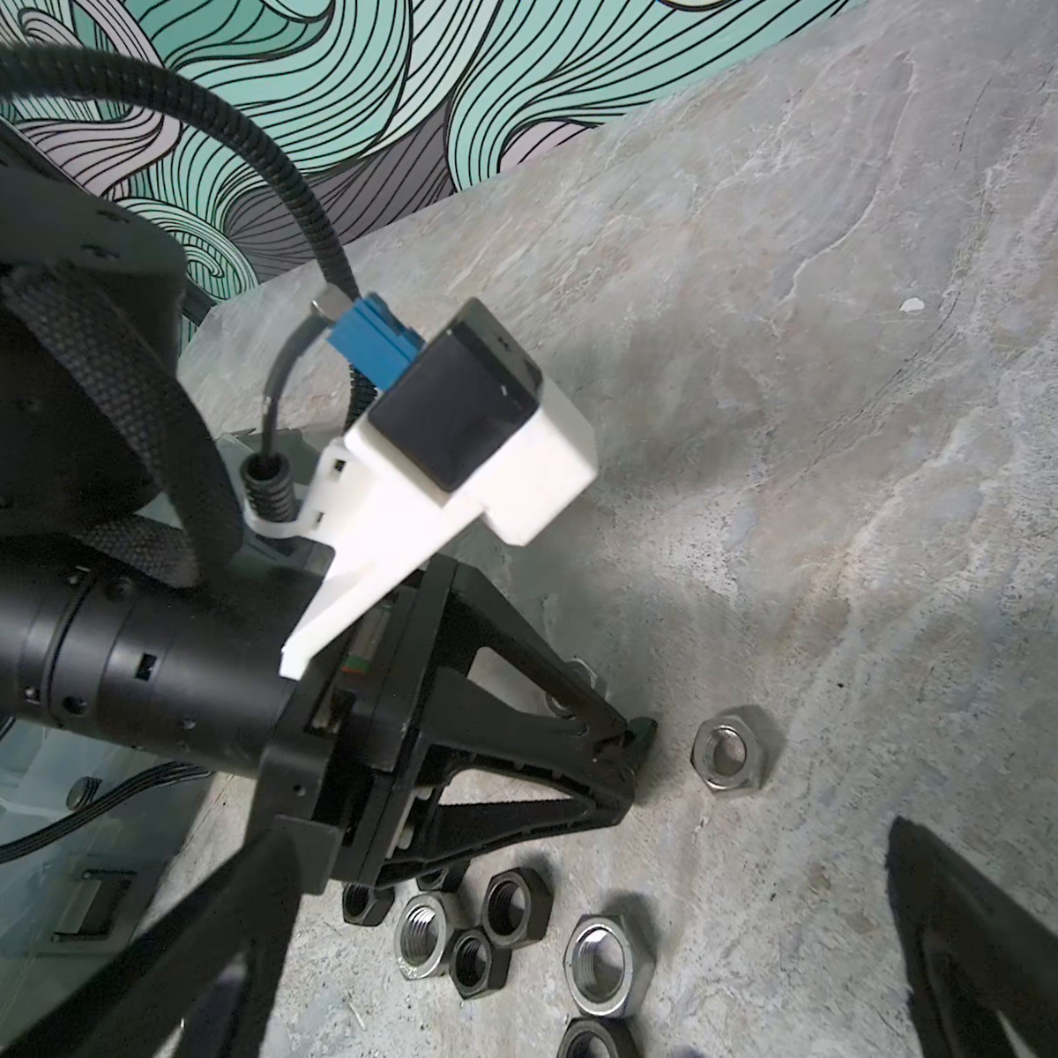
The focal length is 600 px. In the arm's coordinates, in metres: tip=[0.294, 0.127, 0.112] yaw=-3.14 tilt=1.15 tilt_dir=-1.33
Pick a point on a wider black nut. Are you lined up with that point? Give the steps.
Wider black nut: pixel (518, 894)
Spot straight below the gripper: (757, 911)
Offset right in the picture ≈ -0.081 m
Offset up in the picture ≈ 0.007 m
Picture right, in the arm's axes = (cos(yaw), sin(yaw)) = (cos(-3.14), sin(-3.14)) = (-1.000, -0.002)
Picture up, in the arm's axes = (-sin(yaw), cos(yaw)) = (0.002, -1.000)
Move = offset right · picture right + offset up · picture up = -0.081 · (-1.000, -0.002) + 0.007 · (0.002, -1.000) = (0.081, -0.007) m
Target = tip + move = (0.294, 0.127) + (0.081, -0.007) = (0.375, 0.120) m
Length of the move = √(0.081² + (-0.007)²) = 0.081 m
Lined up (within 0.02 m)? 0.081 ≥ 0.02, so no
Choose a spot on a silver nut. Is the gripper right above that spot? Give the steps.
Silver nut: pixel (606, 957)
Spot straight below the gripper: (757, 911)
Offset right in the picture ≈ -0.046 m
Offset up in the picture ≈ -0.010 m
Picture right, in the arm's axes = (cos(yaw), sin(yaw)) = (cos(-3.14), sin(-3.14)) = (-1.000, -0.002)
Picture up, in the arm's axes = (-sin(yaw), cos(yaw)) = (0.002, -1.000)
Move = offset right · picture right + offset up · picture up = -0.046 · (-1.000, -0.002) + (-0.010) · (0.002, -1.000) = (0.046, 0.010) m
Target = tip + move = (0.294, 0.127) + (0.046, 0.010) = (0.340, 0.137) m
Length of the move = √(0.046² + 0.010²) = 0.047 m
Lined up (within 0.02 m)? 0.047 ≥ 0.02, so no
